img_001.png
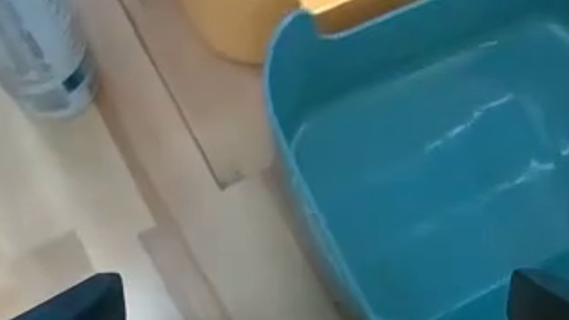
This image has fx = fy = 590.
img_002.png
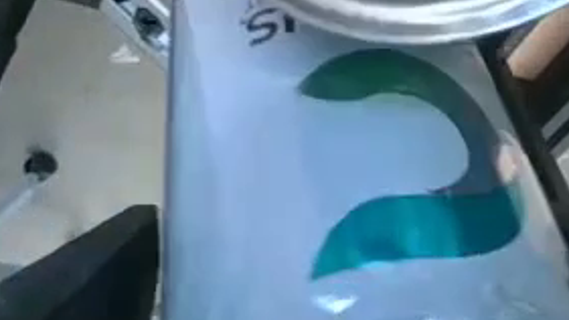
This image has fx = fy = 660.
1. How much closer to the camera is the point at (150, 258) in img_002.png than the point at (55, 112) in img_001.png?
25.0 centimeters
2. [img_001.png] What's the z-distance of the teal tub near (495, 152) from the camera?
38.5 centimeters
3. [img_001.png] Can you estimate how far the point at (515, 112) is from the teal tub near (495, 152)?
3.2 centimeters
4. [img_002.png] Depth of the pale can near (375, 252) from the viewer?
7.3 centimeters
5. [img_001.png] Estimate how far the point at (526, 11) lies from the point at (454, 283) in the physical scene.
18.6 centimeters
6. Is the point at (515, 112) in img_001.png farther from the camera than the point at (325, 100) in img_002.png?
Yep
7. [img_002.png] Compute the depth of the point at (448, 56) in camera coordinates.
9.2 centimeters
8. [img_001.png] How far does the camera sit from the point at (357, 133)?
37.5 centimeters
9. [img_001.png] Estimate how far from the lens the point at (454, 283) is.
35.4 centimeters
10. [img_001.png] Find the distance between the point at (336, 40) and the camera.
31.5 centimeters
